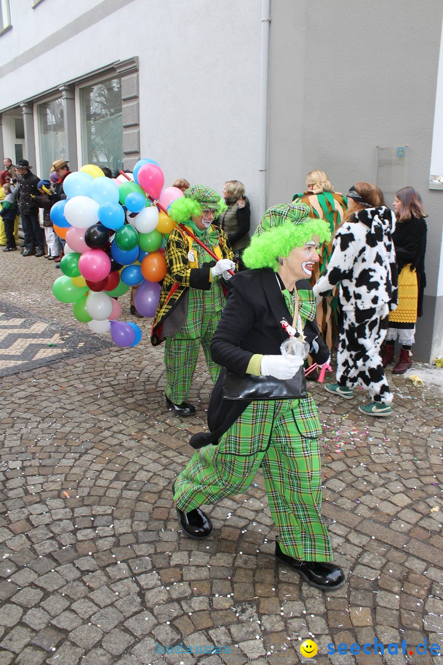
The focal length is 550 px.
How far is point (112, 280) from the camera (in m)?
4.441
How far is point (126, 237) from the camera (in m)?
4.086
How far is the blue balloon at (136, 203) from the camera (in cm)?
410.9
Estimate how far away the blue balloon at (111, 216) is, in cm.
399.0
